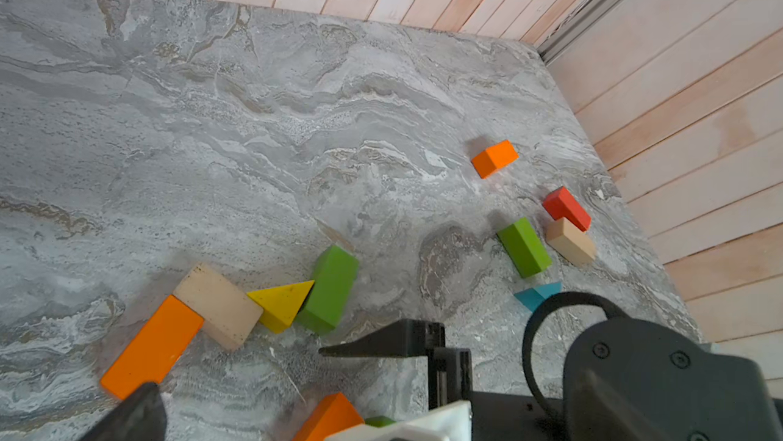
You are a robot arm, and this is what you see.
**Question:** Give your best guess for how wide the orange brick seen at (147, 359) is. Use cm. Reply in plain English.
**Answer:** A gripper closing on the orange brick seen at (147, 359) needs an opening of about 2.9 cm.

